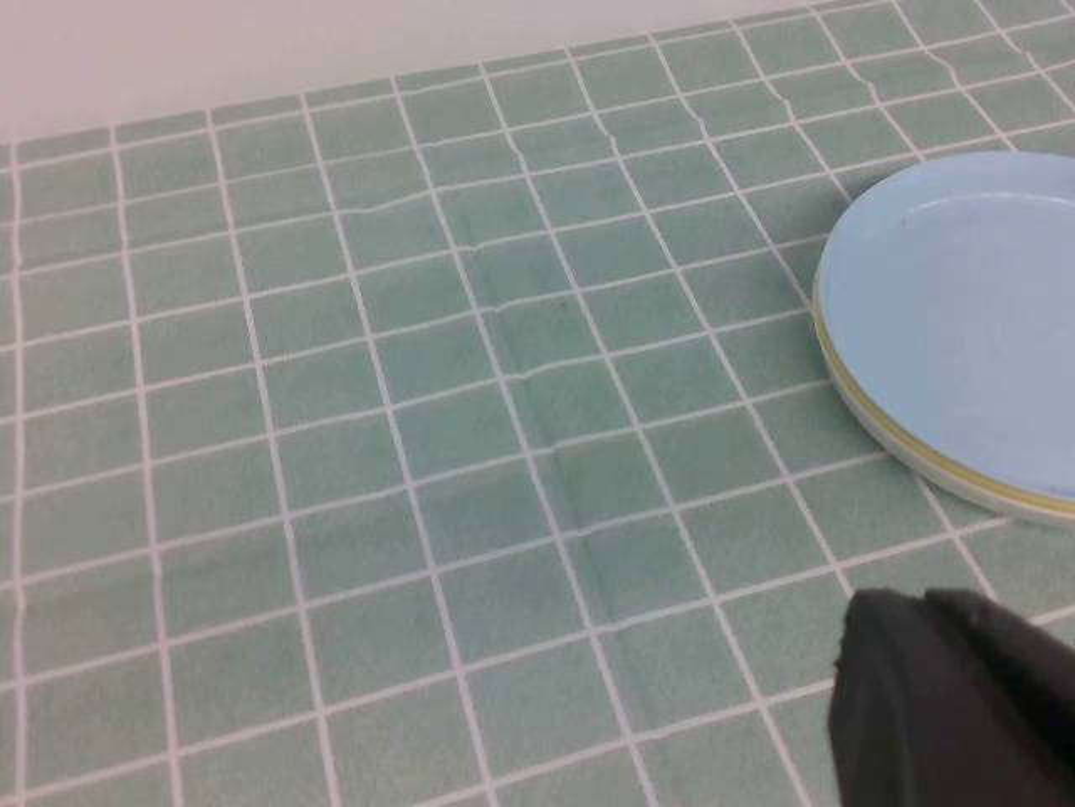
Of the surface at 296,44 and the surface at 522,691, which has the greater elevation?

surface at 296,44

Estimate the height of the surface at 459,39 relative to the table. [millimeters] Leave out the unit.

19

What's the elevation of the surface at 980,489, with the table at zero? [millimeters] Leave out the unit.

19

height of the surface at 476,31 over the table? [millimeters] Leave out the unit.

23

